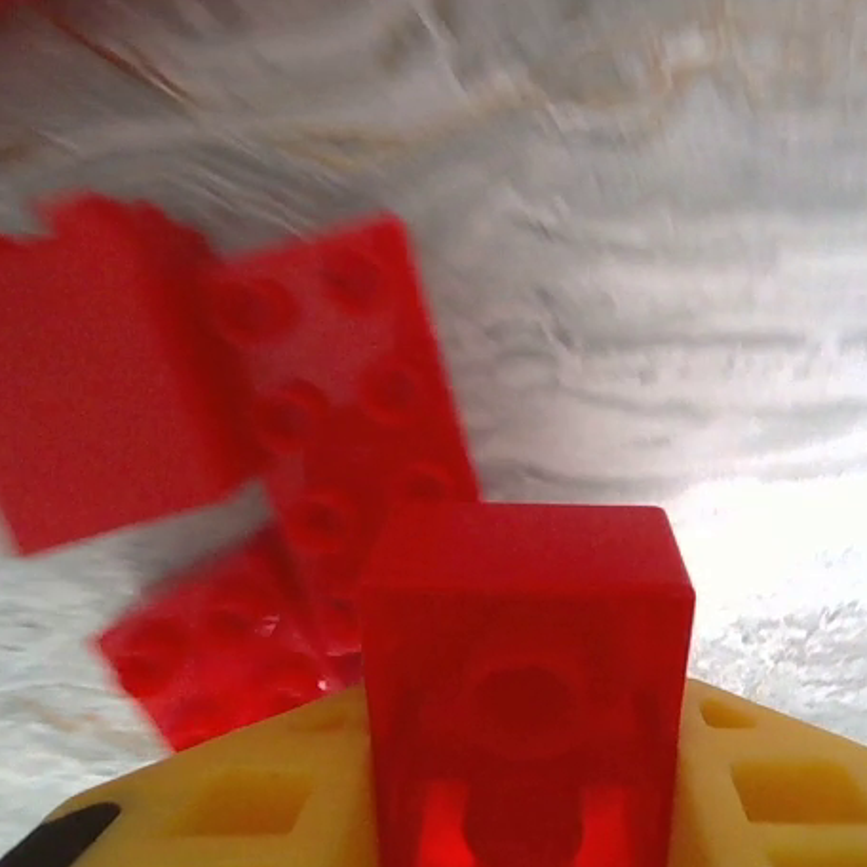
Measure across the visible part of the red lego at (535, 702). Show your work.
True span ≈ 3.1 cm
Opposite edges: (367, 702), (679, 702)
Span in the image = 679 - 367 = 312 px
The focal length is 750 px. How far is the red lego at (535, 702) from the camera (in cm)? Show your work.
Depth = focal length · true span / span in the image = 750 · 3.1 / 312 = 7.5 cm
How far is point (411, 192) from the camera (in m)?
0.12
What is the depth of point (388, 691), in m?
0.07
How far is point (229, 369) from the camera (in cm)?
10.5
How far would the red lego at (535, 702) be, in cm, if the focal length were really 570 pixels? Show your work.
Depth = focal length · true span / span in the image = 570 · 3.1 / 312 = 5.7 cm
